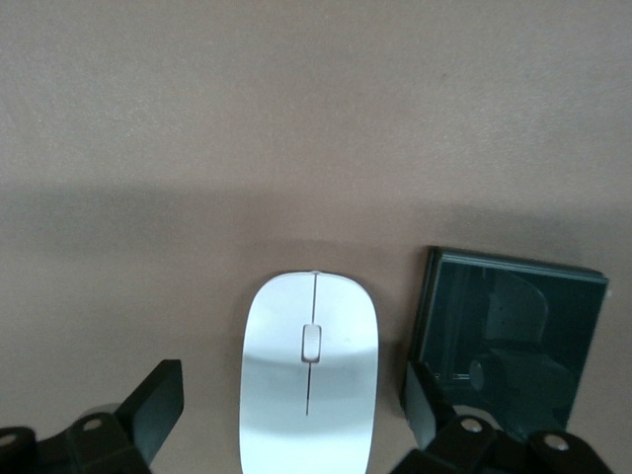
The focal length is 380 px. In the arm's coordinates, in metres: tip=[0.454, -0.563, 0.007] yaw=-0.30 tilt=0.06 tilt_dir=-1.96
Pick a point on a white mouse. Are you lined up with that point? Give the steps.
White mouse: pixel (311, 365)
Spot straight below the gripper: (295, 385)
Gap right in the image ≈ 0.008 m
Gap up in the image ≈ 0.014 m
Image right, in the arm's axes = (cos(yaw), sin(yaw)) = (cos(-0.30), sin(-0.30)) = (0.955, -0.296)
Image up, in the arm's axes = (-sin(yaw), cos(yaw)) = (0.296, 0.955)
Move = gap right · image right + gap up · image up = 0.008 · (0.955, -0.296) + 0.014 · (0.296, 0.955) = (0.012, 0.011) m
Goal = tip + move = (0.454, -0.563) + (0.012, 0.011) = (0.466, -0.552) m
Length of the move = √(0.012² + 0.011²) = 0.016 m
Lined up (within 0.02 m)? 0.016 < 0.02, so yes
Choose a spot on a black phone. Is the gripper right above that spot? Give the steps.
Black phone: pixel (513, 335)
Spot straight below the gripper: (295, 385)
Gap right in the image ≈ 0.091 m
Gap up in the image ≈ 0.023 m
Image right, in the arm's axes = (cos(yaw), sin(yaw)) = (cos(-0.30), sin(-0.30)) = (0.955, -0.296)
Image up, in the arm's axes = (-sin(yaw), cos(yaw)) = (0.296, 0.955)
Move = gap right · image right + gap up · image up = 0.091 · (0.955, -0.296) + 0.023 · (0.296, 0.955) = (0.094, -0.005) m
Goal = tip + move = (0.454, -0.563) + (0.094, -0.005) = (0.548, -0.568) m
Length of the move = √(0.094² + (-0.005)²) = 0.094 m
Lined up (within 0.02 m)? 0.094 ≥ 0.02, so no
